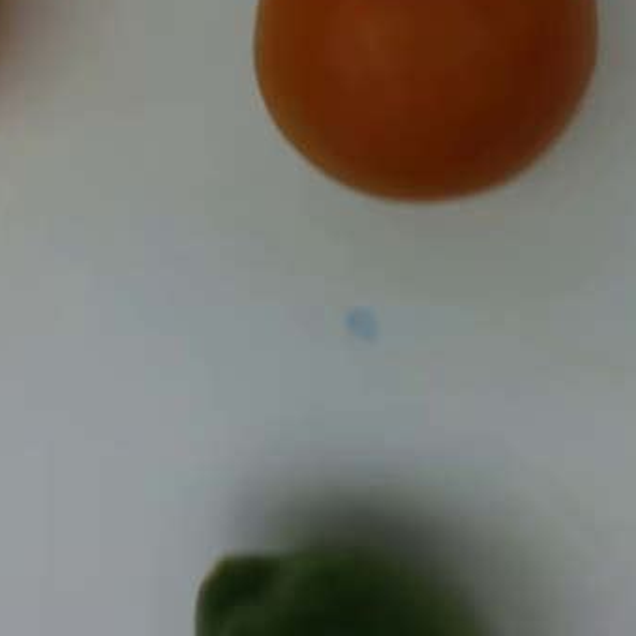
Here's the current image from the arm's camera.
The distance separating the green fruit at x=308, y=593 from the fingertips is 11.1 cm.
